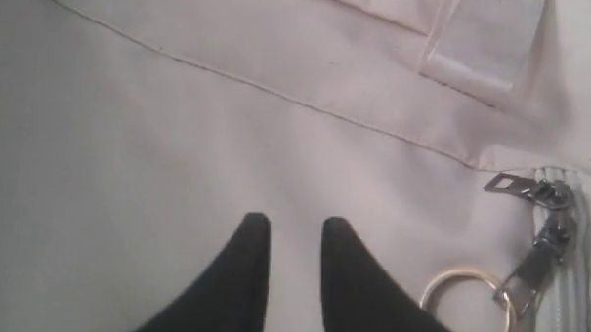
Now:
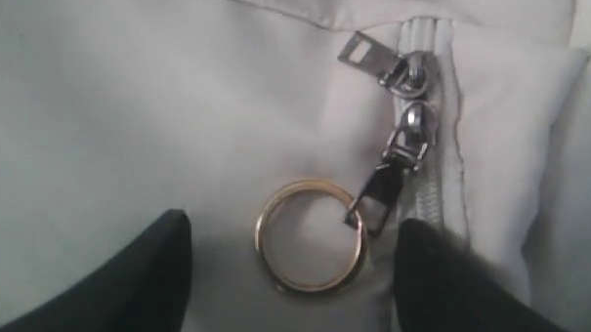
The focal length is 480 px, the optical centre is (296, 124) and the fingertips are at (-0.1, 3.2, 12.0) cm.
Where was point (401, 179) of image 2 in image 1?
[548, 264]
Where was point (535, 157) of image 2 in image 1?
out of view
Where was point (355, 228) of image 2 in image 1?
[503, 305]
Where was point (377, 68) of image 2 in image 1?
[522, 190]
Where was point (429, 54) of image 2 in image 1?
[567, 186]
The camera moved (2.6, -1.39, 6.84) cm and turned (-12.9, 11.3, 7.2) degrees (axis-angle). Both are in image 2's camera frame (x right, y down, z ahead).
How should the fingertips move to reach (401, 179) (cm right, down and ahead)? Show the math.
Match in image 1: (548, 264)
Lens distortion: small
Without the rotation = (548, 264) rotated by (12.9, -11.3, -7.2) degrees = (439, 123)
Shift in y = 123 - 179 = -56 px
Pixels from centre = 123 - 124 = -1 px
Depth = (focal length * move down - pixels from centre * move ahead) / shift = (480 * (-1.39) - (-1) * 6.84) / (-56) = (-667.2 - (-6.84)) / (-56) = -660.36 / (-56) = 11.8 cm
Right of the camera = (x - centre x) * depth / focal length = (401 - 296) * 11.8 / 480 = 2.6 cm
Down from the camera = (y - centre y) * depth / focal length = (179 - 124) * 11.8 / 480 = 1.4 cm
Offset = (right, down, depth) - fingertips = (2.6, 1.4, 11.8) - (-0.1, 3.2, 12.0) = (2.7, -1.8, -0.2) cm
Would the fingertips close on that exact spot? no
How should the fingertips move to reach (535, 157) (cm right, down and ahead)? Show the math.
Match in image 1: out of view, so can't triangulate
Depth by eye: about 11.1 cm
Right of the camera = (x - centre x) * depth / focal length = (535 - 296) * 11.1 / 480 = 5.5 cm
Down from the camera = (y - centre y) * depth / focal length = (157 - 124) * 11.1 / 480 = 0.8 cm
Offset = (right, down, depth) - fingertips = (5.5, 0.8, 11.1) - (-0.1, 3.2, 12.0) = (5.6, -2.4, -0.9) cm
Would the fingertips close on that exact spot? no
